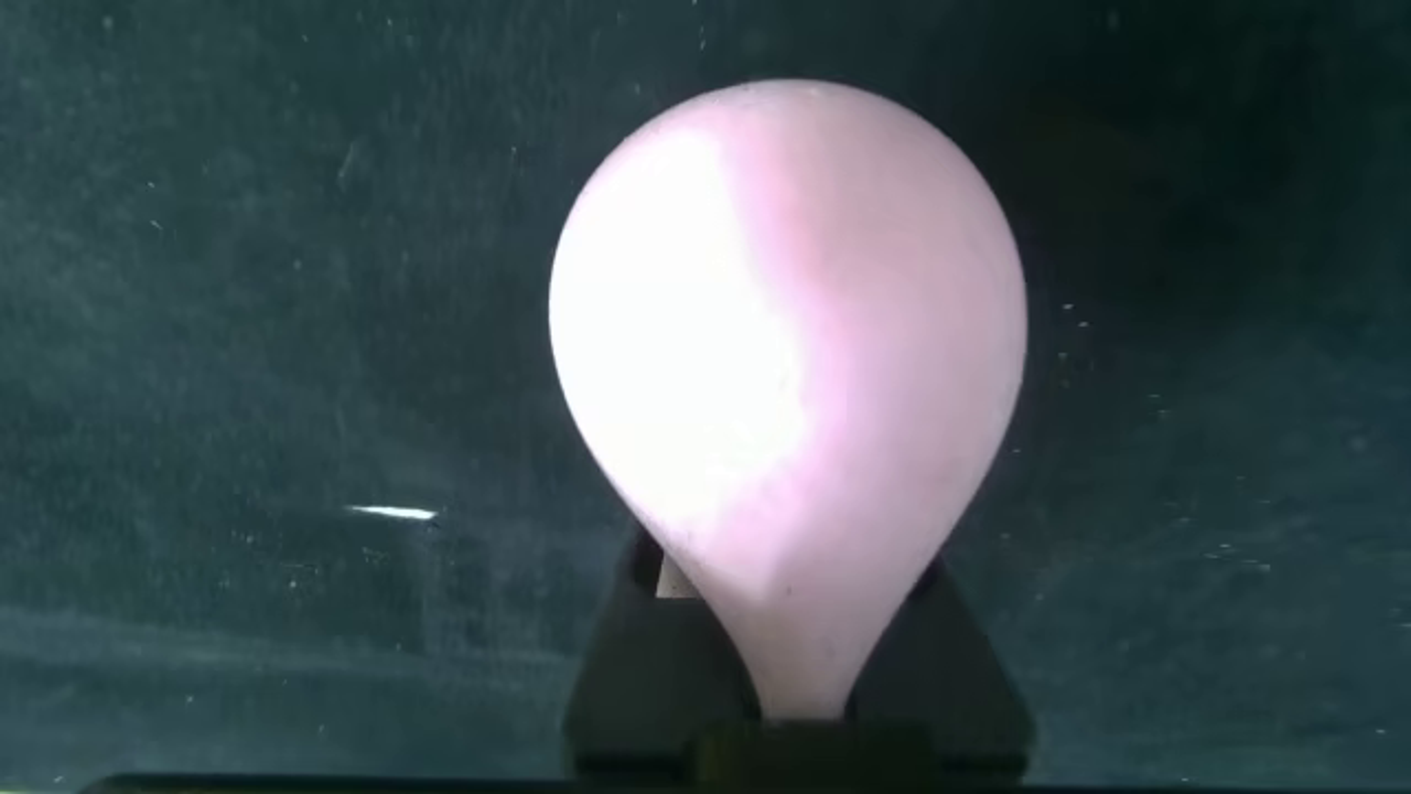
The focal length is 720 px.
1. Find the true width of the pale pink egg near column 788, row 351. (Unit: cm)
5.6 centimetres
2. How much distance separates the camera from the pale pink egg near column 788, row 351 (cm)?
7.3 centimetres
